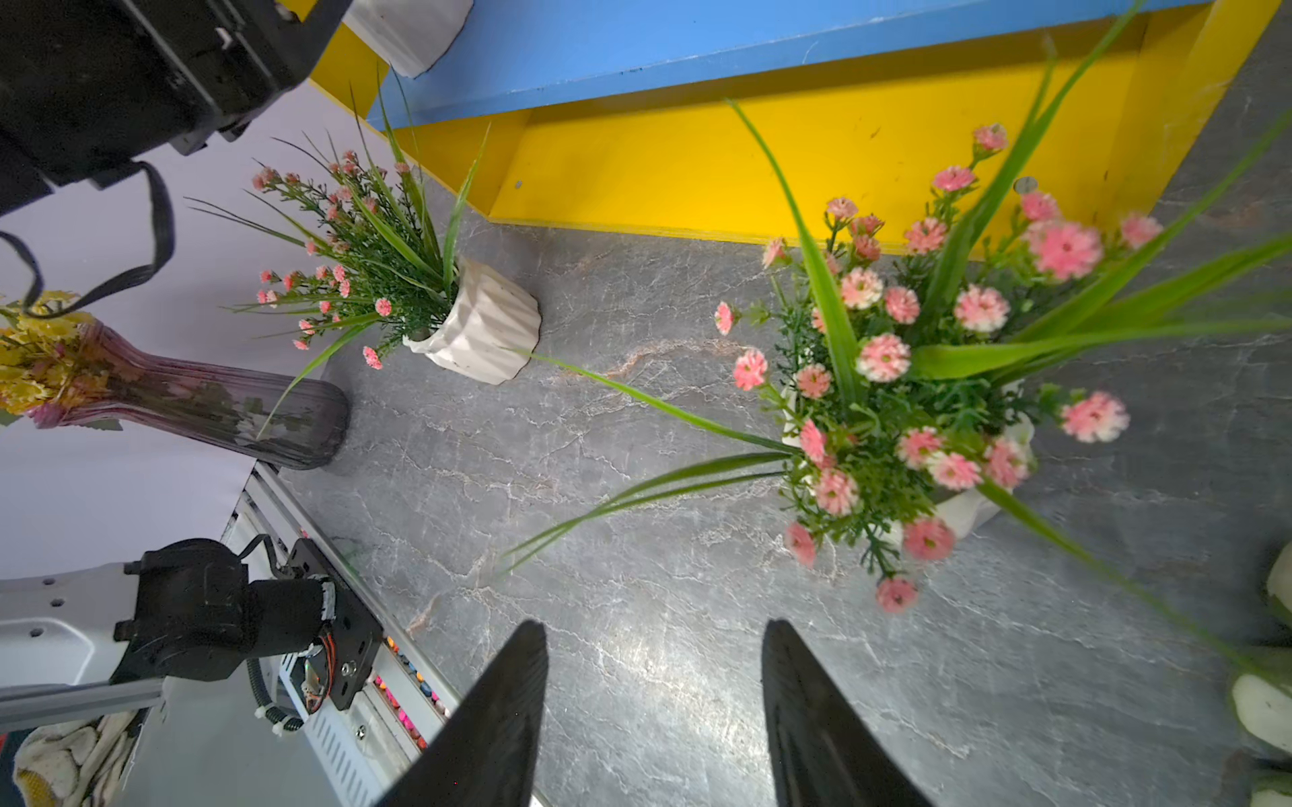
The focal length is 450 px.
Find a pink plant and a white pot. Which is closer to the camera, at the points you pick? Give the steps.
Pink plant: pixel (1097, 418), depth: about 10.0 cm
White pot: pixel (491, 323), depth: about 36.7 cm
Depths: 10.0 < 36.7
Closer to the camera: pink plant
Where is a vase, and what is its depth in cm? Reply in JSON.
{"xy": [204, 401], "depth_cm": 44.5}
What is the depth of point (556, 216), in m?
0.431
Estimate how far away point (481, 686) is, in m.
0.075
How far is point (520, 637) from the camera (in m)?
0.087
